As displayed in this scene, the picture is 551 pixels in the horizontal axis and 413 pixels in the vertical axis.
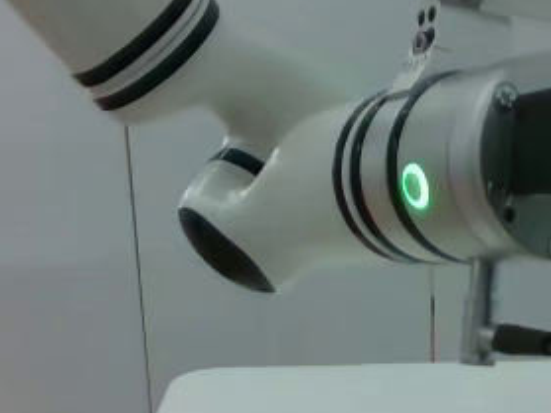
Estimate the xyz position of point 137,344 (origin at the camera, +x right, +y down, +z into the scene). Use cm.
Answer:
(-17.0, 17.0, 147.9)

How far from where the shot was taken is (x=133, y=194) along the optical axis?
142.1 centimetres

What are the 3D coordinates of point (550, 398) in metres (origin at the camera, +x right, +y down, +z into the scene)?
(0.164, 0.114, 0.697)

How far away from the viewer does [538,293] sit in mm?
1343

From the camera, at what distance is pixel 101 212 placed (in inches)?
56.48

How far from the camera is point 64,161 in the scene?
4.664 feet

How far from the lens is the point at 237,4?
1.318 m

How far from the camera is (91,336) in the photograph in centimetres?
149.2

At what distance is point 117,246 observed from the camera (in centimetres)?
144.6

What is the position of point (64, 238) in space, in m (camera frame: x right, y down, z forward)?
(-0.250, 0.039, 1.451)

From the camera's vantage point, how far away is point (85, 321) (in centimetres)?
148.8

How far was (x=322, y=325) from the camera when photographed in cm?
140.5
